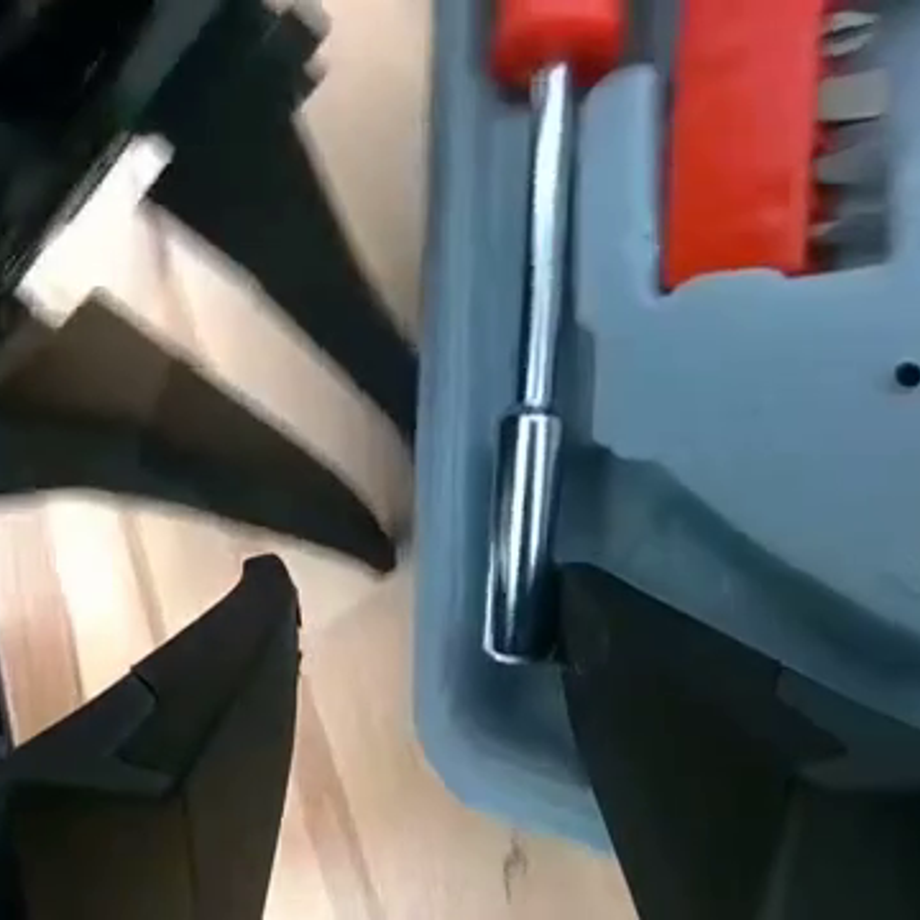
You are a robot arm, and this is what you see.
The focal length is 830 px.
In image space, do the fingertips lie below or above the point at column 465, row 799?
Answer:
above
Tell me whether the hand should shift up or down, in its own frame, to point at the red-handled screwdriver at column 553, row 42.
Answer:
up
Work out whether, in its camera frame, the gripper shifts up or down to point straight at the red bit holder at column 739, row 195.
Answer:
up
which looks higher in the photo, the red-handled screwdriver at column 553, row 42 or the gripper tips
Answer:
the red-handled screwdriver at column 553, row 42
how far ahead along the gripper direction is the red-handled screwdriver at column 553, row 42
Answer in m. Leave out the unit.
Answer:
0.024
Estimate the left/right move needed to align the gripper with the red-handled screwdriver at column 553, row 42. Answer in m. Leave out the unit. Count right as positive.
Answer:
+0.015
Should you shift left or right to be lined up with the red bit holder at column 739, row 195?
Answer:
right
